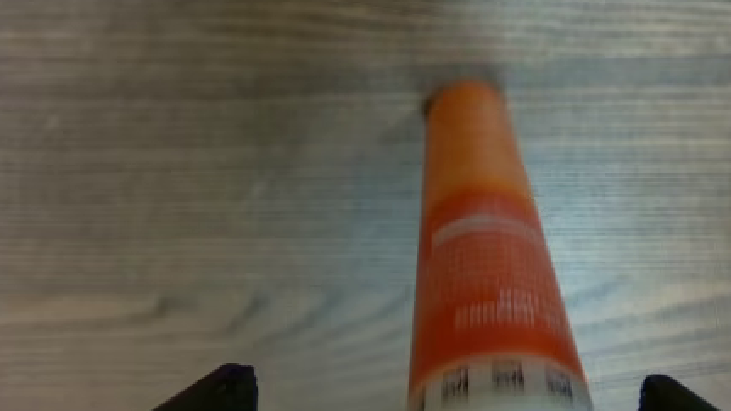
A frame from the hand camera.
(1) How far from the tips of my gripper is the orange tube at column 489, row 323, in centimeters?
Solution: 1.8
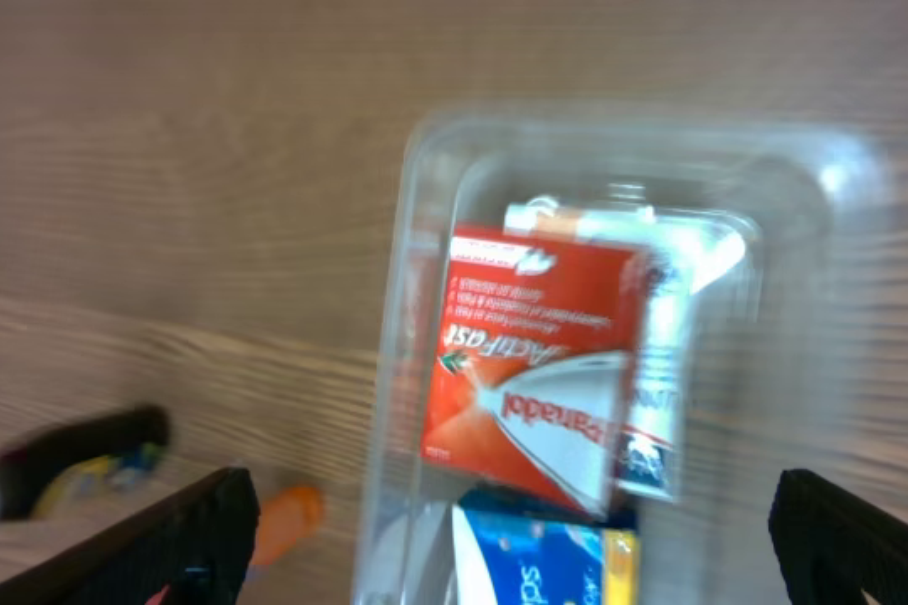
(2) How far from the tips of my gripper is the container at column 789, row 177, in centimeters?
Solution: 19.9
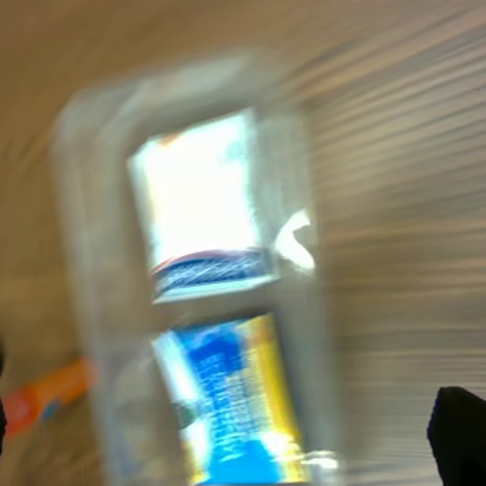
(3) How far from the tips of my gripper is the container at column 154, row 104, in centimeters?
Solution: 29.4
